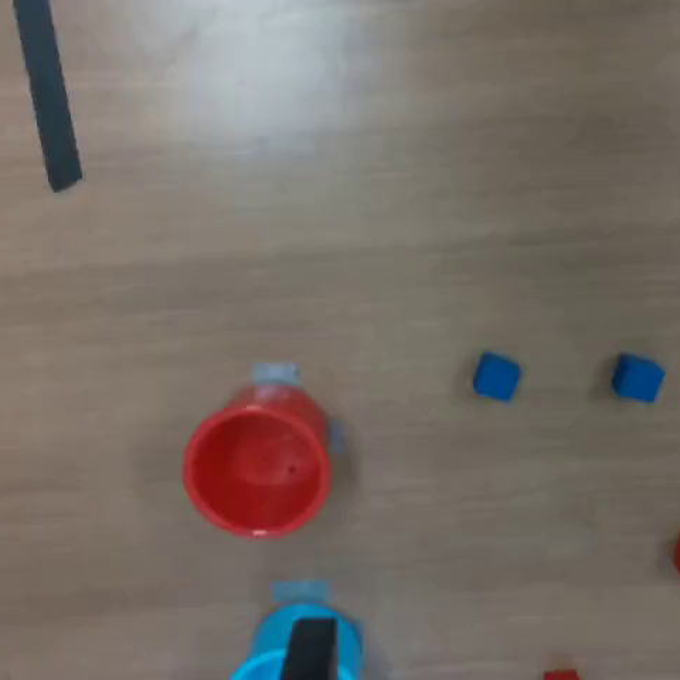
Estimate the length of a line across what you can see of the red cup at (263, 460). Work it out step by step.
Physical size ≈ 9.3 cm
Endpoints: (184, 466), (328, 456)
Apparent size = √((328 − 184)² + (466 − 456)²) = 144 px
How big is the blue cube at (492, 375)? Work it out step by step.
Physical size ≈ 3.0 cm
Endpoints: (476, 369), (517, 385)
Apparent size = √((517 − 476)² + (385 − 369)²) = 44 px
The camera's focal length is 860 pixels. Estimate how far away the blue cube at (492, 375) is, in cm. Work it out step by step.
Distance = focal length × physical size ÷ apparent size = 860 × 3.0 ÷ 44 = 58.6 cm
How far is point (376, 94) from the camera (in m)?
0.57
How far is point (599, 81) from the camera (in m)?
0.57
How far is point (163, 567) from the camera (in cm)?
66.6
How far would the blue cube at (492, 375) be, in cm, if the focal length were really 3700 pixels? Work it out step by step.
Distance = focal length × physical size ÷ apparent size = 3700 × 3.0 ÷ 44 = 252.3 cm
